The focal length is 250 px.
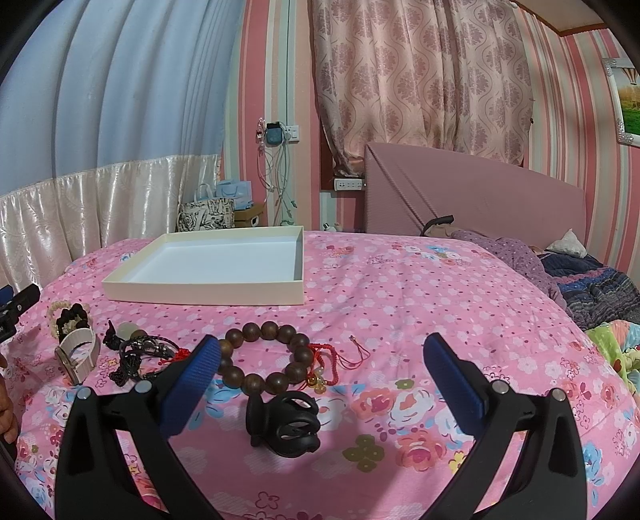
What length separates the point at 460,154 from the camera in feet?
3.610

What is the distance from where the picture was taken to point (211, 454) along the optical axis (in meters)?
0.124

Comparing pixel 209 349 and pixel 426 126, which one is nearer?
pixel 209 349

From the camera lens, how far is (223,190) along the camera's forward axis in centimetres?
117.8

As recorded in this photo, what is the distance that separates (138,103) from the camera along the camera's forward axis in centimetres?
48.4

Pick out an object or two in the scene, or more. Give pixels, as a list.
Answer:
- tangled black cords [135,356]
- wooden bead bracelet [263,354]

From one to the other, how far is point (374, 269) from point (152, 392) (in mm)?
360

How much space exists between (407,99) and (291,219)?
2.965 feet

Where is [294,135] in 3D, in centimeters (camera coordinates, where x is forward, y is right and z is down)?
(113.4, -13.0, -65.0)

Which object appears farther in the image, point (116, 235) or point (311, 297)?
point (116, 235)

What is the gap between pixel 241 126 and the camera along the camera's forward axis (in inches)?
44.37

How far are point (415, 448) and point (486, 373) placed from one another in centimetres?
11.1

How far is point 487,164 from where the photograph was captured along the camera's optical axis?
3.595ft

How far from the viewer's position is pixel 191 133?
80.0cm

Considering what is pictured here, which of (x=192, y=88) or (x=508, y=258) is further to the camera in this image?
(x=508, y=258)

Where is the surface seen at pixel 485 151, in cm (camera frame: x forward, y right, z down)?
(110.7, 97.5, -66.3)

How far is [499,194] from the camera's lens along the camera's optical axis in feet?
3.647

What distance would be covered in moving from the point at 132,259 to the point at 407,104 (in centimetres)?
130.8
